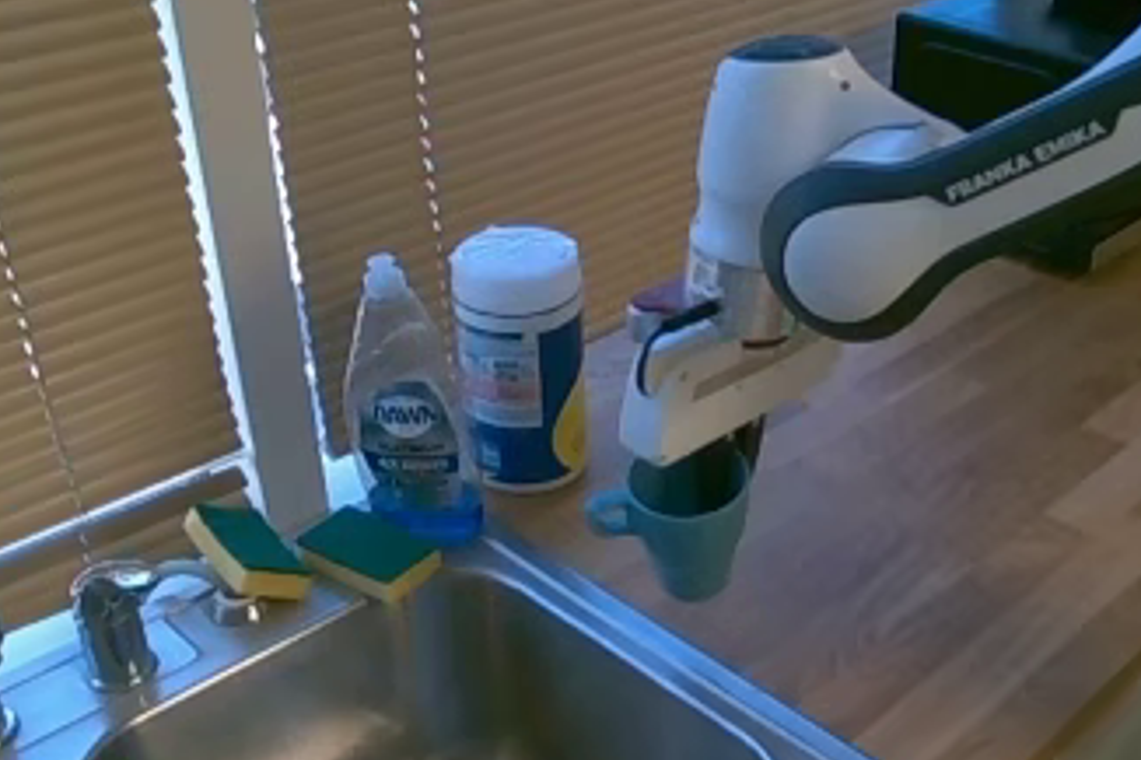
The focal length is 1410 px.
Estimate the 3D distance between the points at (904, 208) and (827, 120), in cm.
12.1
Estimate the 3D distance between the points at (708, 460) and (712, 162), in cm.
21.5
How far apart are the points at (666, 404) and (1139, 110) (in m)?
0.320
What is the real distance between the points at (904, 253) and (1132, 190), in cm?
11.3
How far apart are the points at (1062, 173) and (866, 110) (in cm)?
15.3
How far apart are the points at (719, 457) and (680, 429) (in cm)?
7.2
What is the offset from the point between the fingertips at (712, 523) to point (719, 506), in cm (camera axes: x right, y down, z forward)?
0.3, -1.4, -2.7
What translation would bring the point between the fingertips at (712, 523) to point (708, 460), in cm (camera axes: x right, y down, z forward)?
-0.5, -4.6, -4.5
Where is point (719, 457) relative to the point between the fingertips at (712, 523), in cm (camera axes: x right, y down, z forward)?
0.2, -4.9, -5.4
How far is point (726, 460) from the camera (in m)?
0.950
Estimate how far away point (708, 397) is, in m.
0.888
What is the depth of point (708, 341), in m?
0.869
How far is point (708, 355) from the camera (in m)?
0.868
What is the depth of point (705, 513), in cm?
98.2
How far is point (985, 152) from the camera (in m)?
0.695
